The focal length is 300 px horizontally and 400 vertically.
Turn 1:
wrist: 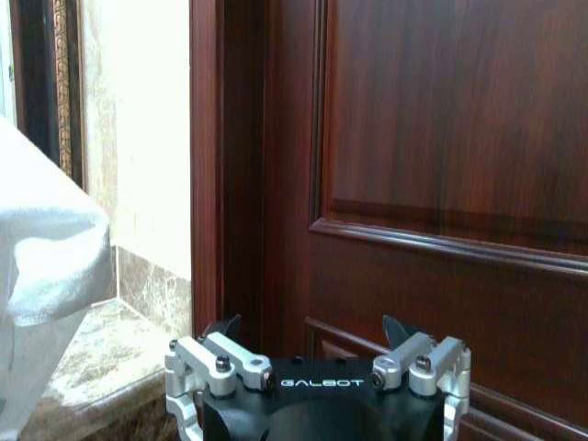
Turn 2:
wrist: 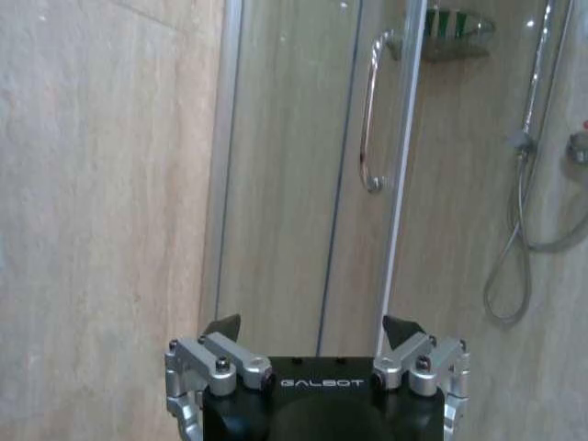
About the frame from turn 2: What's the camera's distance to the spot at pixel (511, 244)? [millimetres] Approx. 870 millimetres
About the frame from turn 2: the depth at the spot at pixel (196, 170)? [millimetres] Approx. 690 millimetres
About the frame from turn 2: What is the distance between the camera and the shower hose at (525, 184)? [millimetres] Approx. 855 millimetres
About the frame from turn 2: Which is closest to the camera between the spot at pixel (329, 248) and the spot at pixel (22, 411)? The spot at pixel (329, 248)
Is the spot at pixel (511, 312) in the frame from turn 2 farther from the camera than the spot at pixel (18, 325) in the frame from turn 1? Yes
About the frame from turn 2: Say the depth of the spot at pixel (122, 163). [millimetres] Approx. 599 millimetres
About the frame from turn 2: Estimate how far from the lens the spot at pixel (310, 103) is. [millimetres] Approx. 498 millimetres
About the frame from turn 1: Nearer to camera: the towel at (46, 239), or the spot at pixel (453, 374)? The spot at pixel (453, 374)
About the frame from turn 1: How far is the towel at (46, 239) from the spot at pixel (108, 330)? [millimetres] Approx. 369 millimetres
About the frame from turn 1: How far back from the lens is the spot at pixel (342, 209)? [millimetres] Approx. 485 millimetres
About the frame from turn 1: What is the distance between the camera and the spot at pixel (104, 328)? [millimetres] Approx. 659 millimetres
